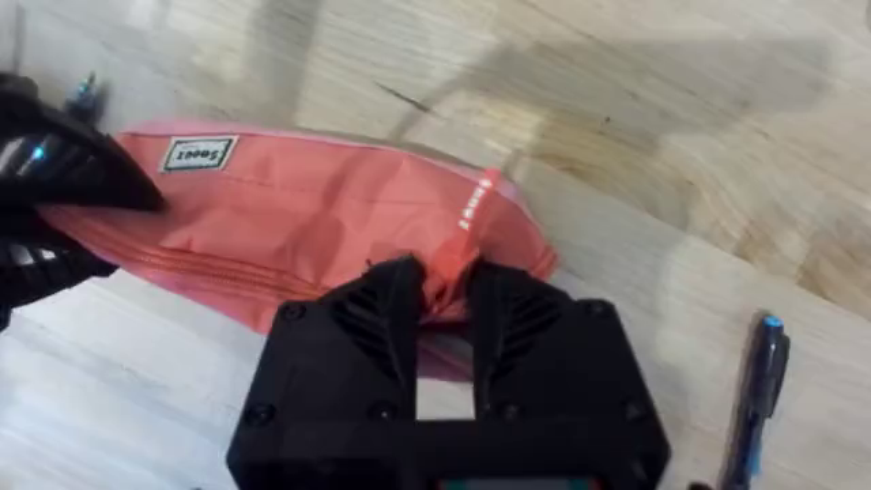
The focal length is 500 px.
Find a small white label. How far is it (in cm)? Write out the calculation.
Location: (198, 151)
Edge pixels: (167, 154), (232, 151)
Apparent size = √((232 - 167)² + (154 - 151)²) = 65 px
Actual size ≈ 3.2 cm
Distance from the camera = focal length × actual size / apparent size = 500 × 3.2 / 65 = 24.6 cm
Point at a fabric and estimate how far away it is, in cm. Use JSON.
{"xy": [232, 260], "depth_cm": 21.5}
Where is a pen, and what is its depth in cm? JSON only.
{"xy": [769, 345], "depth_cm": 25.1}
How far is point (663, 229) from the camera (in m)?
0.25
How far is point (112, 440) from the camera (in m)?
0.34
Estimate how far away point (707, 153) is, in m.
0.24
